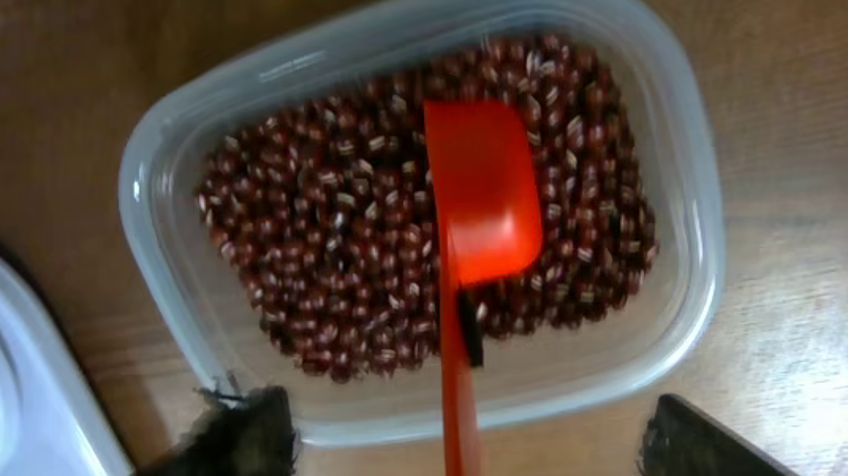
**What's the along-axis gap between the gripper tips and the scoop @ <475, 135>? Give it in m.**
0.068 meters

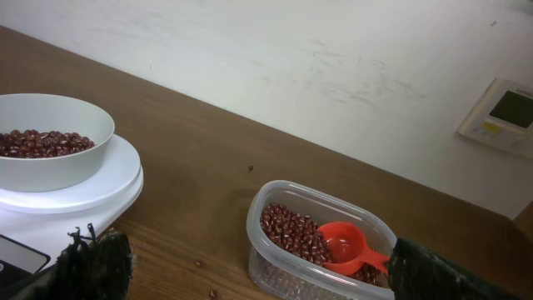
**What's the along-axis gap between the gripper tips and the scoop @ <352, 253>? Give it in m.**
0.142 meters

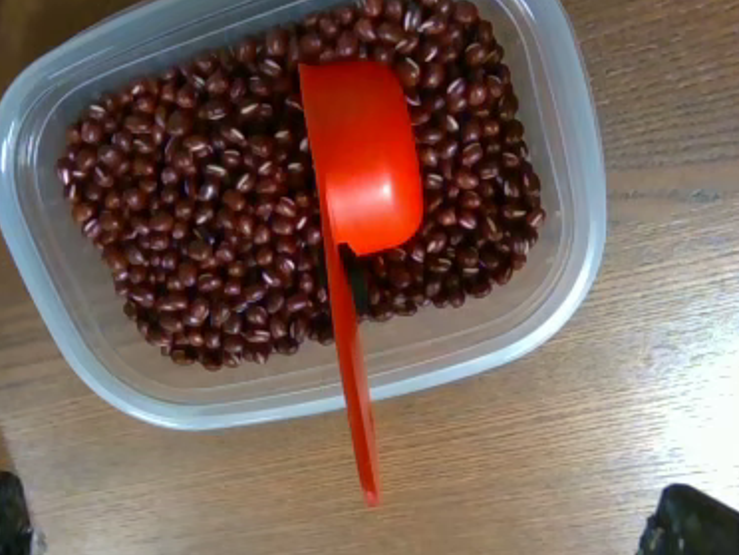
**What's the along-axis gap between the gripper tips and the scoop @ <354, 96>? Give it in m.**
0.106 meters

